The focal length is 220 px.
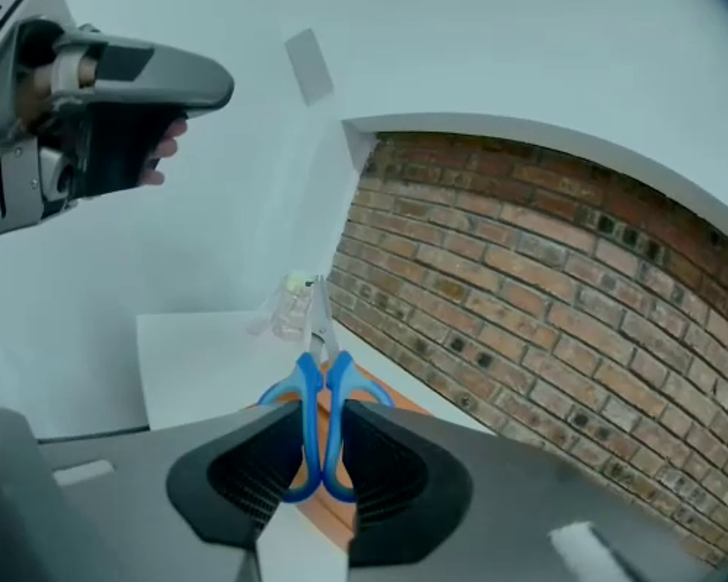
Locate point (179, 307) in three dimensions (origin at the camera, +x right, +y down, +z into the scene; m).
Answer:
(-0.597, 0.053, 0.564)

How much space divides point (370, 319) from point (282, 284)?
12.72 inches

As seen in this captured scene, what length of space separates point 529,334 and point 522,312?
55mm

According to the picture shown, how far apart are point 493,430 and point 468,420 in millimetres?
74

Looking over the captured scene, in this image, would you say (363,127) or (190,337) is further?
(363,127)

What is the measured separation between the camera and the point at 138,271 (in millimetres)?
439

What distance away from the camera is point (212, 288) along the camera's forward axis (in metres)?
0.626

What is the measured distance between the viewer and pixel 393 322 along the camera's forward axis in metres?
0.675

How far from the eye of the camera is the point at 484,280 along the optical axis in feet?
1.764

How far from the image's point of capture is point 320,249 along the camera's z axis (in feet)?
2.516

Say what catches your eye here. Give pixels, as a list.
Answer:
- scissors (317, 416)
- box (328, 521)

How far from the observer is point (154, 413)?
20.0 cm

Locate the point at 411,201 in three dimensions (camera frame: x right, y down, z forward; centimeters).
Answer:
(14.8, -27.2, 64.6)

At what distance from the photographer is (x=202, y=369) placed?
0.323m

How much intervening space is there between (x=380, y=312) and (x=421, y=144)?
0.547m

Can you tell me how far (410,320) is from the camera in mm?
647

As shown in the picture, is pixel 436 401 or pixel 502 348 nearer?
pixel 502 348

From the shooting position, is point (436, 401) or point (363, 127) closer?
point (436, 401)
